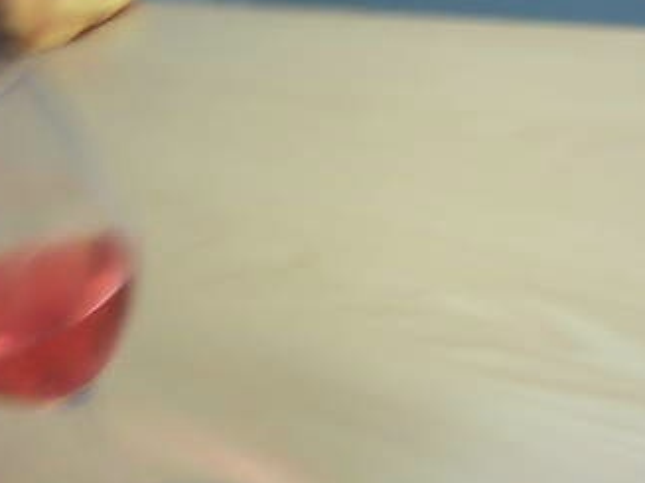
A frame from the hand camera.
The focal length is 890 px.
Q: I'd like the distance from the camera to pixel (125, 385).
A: Approx. 49.2 cm
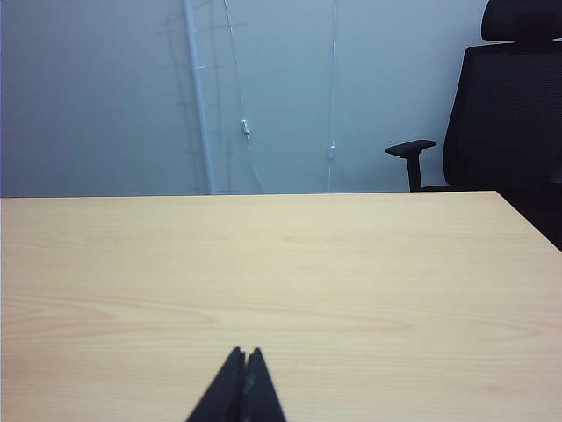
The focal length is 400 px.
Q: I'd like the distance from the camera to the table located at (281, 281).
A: Approx. 48.6 cm
